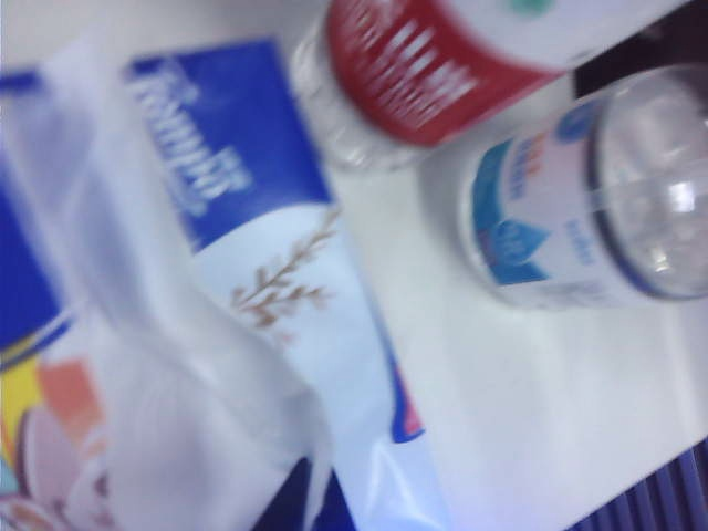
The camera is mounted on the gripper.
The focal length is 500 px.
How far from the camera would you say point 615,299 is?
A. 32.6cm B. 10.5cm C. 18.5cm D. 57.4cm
C.
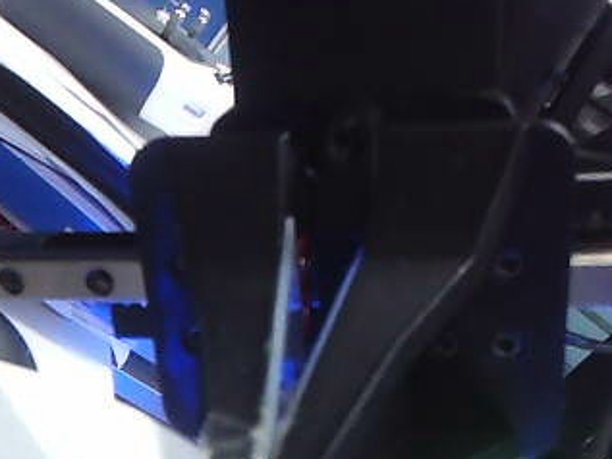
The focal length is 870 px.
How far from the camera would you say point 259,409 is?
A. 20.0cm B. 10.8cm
B.
